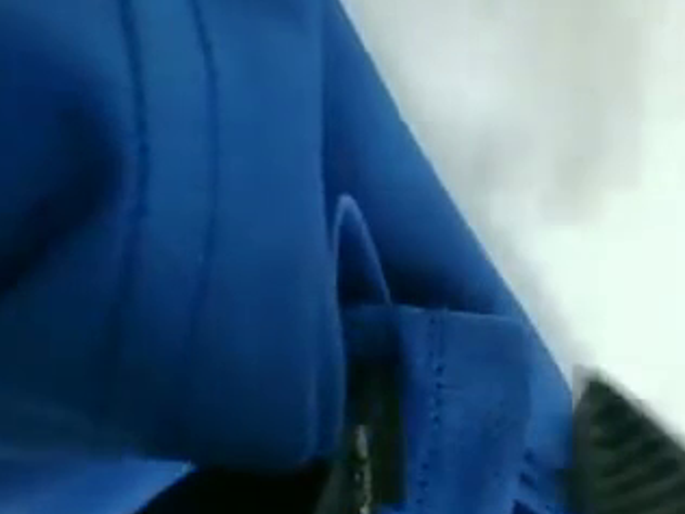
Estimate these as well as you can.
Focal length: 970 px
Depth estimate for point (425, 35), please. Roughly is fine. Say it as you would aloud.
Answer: thirteen centimetres
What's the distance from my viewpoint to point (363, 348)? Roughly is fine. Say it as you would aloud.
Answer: thirteen centimetres
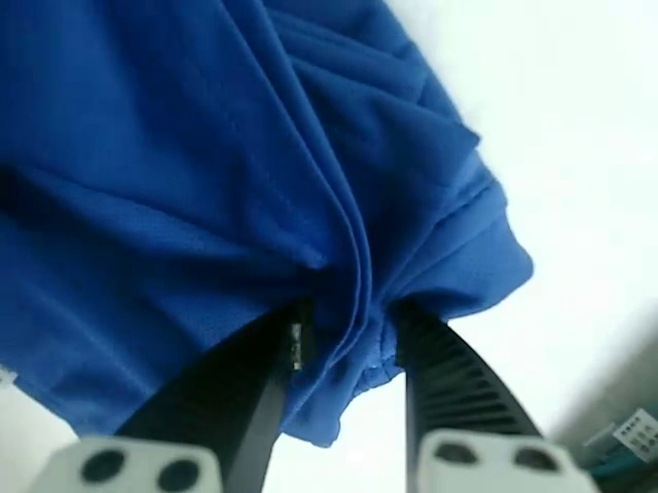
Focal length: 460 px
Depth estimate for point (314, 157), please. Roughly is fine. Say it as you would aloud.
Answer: twelve centimetres
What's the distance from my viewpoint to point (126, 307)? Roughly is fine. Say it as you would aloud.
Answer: fourteen centimetres
